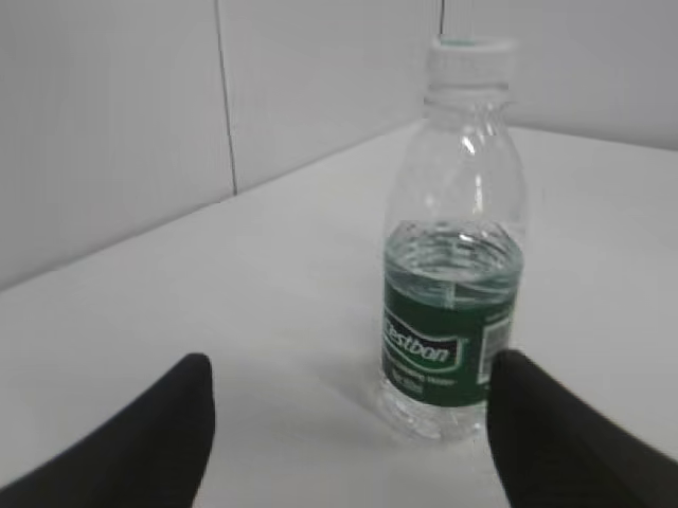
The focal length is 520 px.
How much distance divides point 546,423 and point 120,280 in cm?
35.2

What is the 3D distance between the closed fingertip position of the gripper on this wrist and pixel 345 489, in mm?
132

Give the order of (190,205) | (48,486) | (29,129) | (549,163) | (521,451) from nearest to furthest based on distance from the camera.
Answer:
(48,486) → (521,451) → (29,129) → (190,205) → (549,163)

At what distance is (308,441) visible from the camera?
25.1cm

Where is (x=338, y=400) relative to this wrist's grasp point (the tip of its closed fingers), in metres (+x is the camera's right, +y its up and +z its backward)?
(-0.003, -0.051, -0.155)

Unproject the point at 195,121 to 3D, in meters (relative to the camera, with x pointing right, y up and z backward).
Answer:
(-0.129, 0.104, -0.469)

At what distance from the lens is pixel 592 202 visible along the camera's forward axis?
497 millimetres

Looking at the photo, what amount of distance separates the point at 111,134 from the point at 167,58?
3.09 inches

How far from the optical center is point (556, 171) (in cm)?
56.7

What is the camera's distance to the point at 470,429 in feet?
0.81

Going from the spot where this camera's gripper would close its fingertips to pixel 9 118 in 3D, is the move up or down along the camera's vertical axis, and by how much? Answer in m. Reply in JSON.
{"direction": "up", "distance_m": 0.115}

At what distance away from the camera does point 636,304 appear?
350 mm

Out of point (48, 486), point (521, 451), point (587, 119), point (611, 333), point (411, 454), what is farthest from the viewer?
point (587, 119)

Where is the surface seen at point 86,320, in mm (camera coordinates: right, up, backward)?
(-164, -54, -340)

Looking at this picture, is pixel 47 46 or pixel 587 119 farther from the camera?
pixel 587 119

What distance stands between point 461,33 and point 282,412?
60.6cm

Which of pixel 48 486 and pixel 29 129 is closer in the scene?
pixel 48 486

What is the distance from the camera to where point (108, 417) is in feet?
0.88

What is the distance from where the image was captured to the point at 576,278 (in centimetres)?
37.9

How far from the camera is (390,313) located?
0.761ft

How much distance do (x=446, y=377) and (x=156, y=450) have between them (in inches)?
6.32

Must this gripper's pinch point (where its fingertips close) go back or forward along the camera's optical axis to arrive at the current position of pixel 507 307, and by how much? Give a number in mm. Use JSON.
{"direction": "forward", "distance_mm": 99}

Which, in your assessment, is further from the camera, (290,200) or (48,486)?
(290,200)

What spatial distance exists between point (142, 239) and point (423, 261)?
30.0 centimetres

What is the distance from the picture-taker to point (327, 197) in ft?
1.69

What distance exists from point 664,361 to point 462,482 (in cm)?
15.3

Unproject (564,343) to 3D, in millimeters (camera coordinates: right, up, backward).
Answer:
(135, -64, -316)
